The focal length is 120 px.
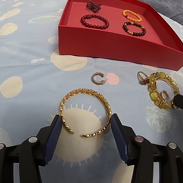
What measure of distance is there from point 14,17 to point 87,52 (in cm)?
23.1

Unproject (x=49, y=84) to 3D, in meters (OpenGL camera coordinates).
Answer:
(-0.053, 0.009, -0.142)

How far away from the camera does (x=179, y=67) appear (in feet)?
0.630

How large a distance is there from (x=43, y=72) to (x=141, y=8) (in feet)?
1.184

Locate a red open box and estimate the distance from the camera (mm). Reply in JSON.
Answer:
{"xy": [114, 45], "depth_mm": 152}

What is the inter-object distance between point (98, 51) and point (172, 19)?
3.720 feet

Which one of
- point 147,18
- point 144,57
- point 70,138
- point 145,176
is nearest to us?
point 145,176

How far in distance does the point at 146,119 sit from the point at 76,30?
0.145m

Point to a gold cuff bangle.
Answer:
(85,91)

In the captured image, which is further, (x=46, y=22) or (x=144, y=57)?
(x=46, y=22)

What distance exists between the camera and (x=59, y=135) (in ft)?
0.358

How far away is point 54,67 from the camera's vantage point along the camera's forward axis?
15.5 centimetres

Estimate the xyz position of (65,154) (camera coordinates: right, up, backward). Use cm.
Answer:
(-2.6, -6.6, -10.9)

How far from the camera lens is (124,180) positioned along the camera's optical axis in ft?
0.337

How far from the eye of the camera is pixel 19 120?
114mm

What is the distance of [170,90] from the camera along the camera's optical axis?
177 mm

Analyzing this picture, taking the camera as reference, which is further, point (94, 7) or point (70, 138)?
point (94, 7)

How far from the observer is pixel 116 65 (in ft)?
0.578

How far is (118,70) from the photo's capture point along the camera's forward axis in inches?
6.80
